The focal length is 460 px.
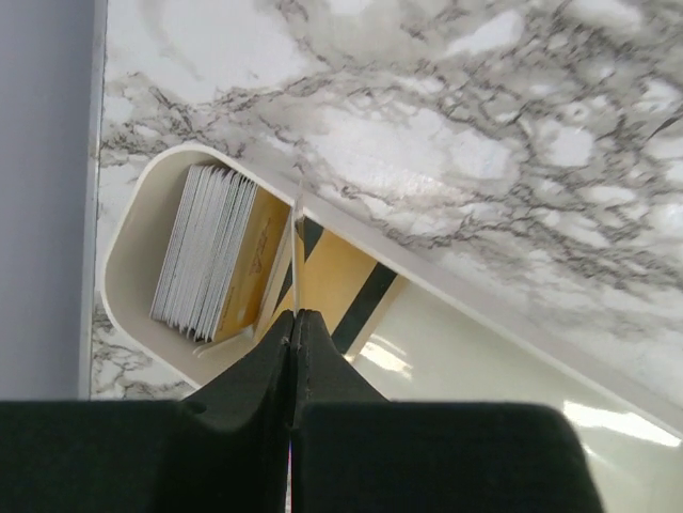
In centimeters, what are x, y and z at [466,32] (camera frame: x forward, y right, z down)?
(25.2, 6.7, -12.0)

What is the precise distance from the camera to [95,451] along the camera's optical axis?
1.20 inches

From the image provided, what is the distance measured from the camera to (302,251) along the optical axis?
0.267 metres

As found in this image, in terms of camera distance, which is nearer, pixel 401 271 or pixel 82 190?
pixel 401 271

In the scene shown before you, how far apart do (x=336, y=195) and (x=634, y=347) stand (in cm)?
17.8

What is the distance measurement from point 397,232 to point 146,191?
137 millimetres

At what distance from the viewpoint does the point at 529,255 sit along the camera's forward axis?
0.252 m

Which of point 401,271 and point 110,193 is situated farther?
point 110,193

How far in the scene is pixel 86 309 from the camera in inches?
13.07

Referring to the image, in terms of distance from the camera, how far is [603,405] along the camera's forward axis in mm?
247

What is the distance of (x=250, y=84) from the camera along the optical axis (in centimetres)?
28.2

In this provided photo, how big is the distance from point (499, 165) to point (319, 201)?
0.332ft

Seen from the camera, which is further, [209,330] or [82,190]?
[82,190]

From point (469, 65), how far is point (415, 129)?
0.141 ft

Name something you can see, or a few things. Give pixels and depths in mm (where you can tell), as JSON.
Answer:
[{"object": "white tray", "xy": [462, 289], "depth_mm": 253}, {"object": "thin card", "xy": [296, 241]}]

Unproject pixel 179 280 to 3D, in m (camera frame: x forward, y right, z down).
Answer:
(0.235, -0.084, 0.012)

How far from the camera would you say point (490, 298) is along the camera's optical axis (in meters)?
0.258

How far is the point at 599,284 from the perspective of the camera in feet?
0.805
